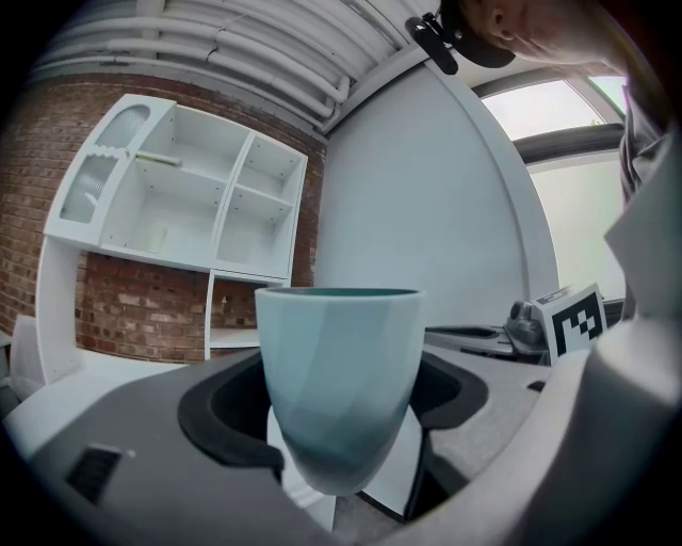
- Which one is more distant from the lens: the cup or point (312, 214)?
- point (312, 214)
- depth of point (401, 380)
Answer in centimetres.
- 6.2 cm
